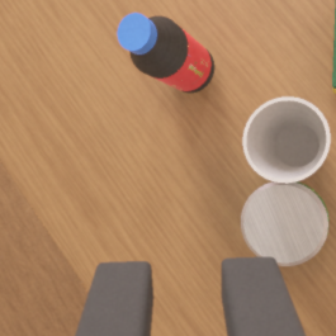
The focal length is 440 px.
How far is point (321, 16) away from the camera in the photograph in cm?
45.2

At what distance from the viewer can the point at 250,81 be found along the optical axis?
47.9cm

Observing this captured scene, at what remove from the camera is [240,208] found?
482 mm

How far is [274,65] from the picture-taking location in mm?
469

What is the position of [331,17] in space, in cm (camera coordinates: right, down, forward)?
(16.3, -14.9, 44.8)

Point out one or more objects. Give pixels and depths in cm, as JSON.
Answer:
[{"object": "bottle", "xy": [166, 52], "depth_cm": 39.1}, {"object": "can", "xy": [285, 222], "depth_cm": 42.9}, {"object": "cup", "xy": [287, 139], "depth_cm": 46.0}]

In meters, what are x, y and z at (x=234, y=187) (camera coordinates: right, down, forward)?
(0.073, 0.021, 0.485)

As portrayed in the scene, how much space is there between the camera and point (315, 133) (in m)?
0.449

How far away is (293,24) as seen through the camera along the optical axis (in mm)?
462

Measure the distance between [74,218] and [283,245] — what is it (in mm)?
267

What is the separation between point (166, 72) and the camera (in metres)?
0.408

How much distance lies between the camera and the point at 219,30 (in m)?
0.492
